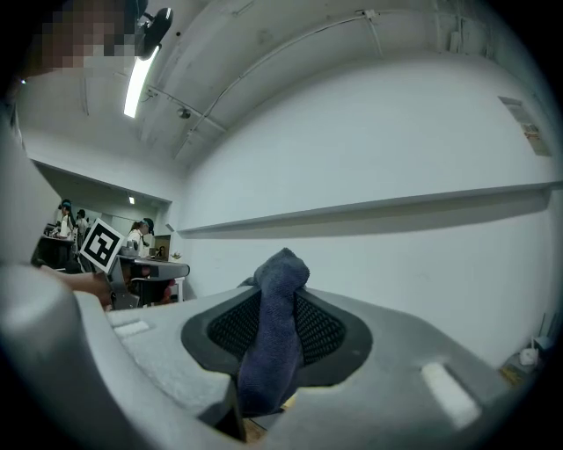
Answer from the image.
**Compare the depth of pixel (179, 167) and pixel (319, 108). Which is farther?**
pixel (179, 167)

**Tell me the distance from the camera to pixel (211, 171).**
170.9 centimetres

**What is the distance between the camera and pixel (177, 232)?**
224.1 centimetres

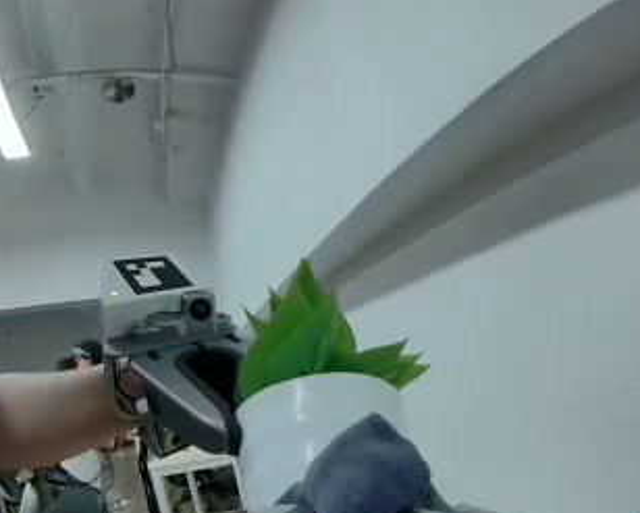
**Compare the depth of pixel (431, 225) and pixel (136, 221). Which is farther?**
pixel (136, 221)

**Tell me the distance from the camera to pixel (221, 88).**
209.6 centimetres

**What is the distance between the camera and pixel (495, 92)?**
39.5 centimetres

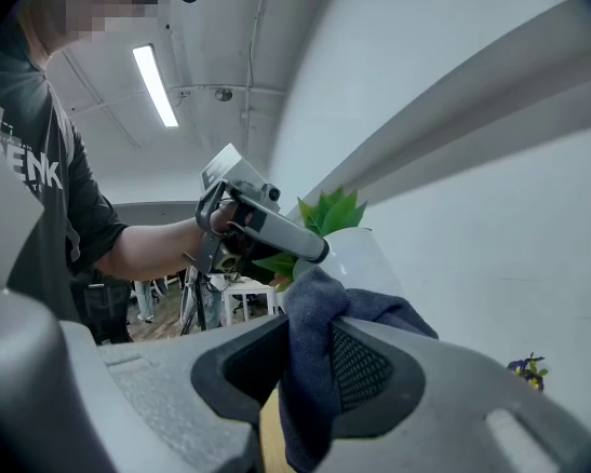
**Compare the depth of pixel (301, 345) and pixel (381, 139). Which is farther?**
pixel (381, 139)

**Tell me the distance from the camera to pixel (345, 333).**
7.6 centimetres

**What is the distance between the camera and pixel (253, 341)?**
6.8 centimetres

